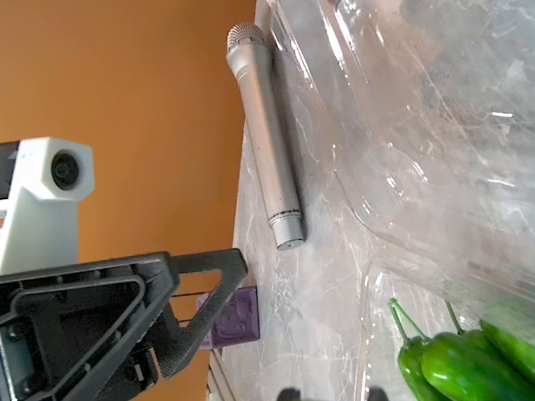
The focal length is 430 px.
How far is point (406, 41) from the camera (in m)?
0.278
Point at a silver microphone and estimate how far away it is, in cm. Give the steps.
Location: (249, 57)
Opposite edges: (241, 24), (297, 245)
Span in pixels = sqrt((297 - 241)^2 + (245 - 24)^2) = 228 px
True span ≈ 22.5 cm
Depth = focal length * true span / span in pixels = 430 * 22.5 / 228 = 42.4 cm
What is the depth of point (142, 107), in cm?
52.0
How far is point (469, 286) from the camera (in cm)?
22.5
